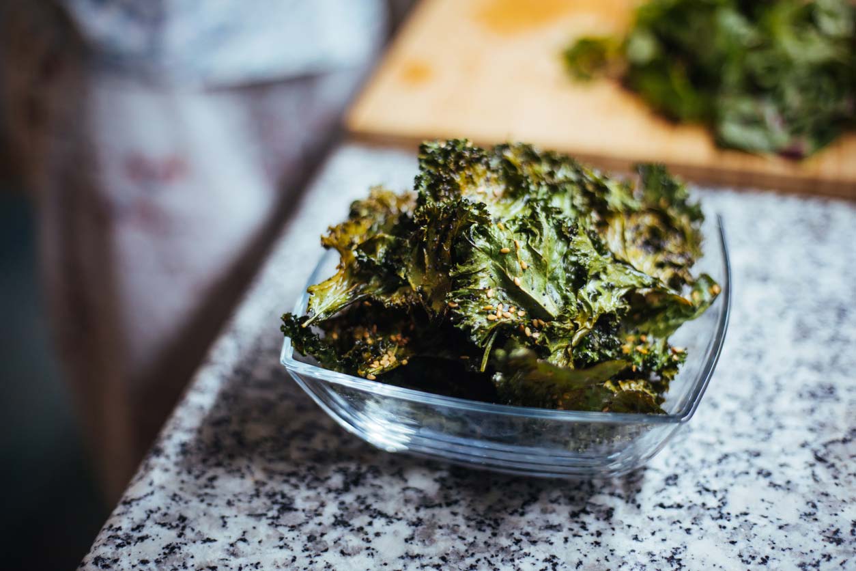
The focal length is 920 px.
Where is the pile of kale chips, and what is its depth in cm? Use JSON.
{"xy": [511, 281], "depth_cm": 34.5}
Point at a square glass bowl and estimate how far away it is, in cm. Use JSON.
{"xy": [523, 425], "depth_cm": 34.7}
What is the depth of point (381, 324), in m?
0.366
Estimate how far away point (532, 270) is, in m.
0.352
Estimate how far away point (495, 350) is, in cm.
34.6
